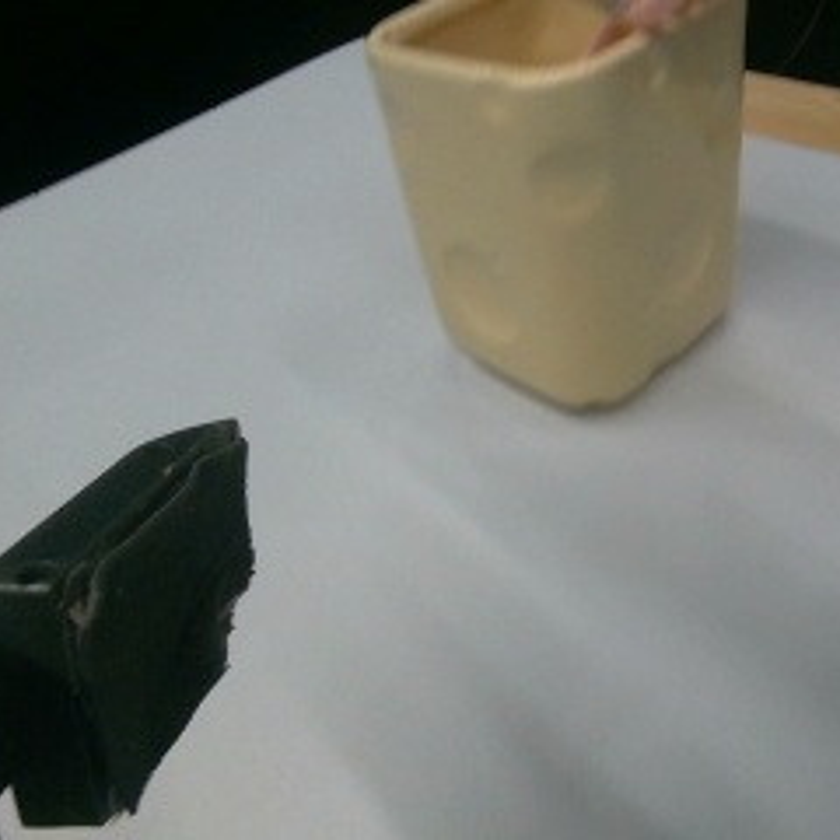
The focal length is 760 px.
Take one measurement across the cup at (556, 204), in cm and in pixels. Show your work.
Real size ~ 9.6 cm
Edges: (407, 204), (736, 204)
Size in pixels = 736 - 407 = 329 px
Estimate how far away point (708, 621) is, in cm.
18.6
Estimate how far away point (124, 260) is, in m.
0.373
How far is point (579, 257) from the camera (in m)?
0.195
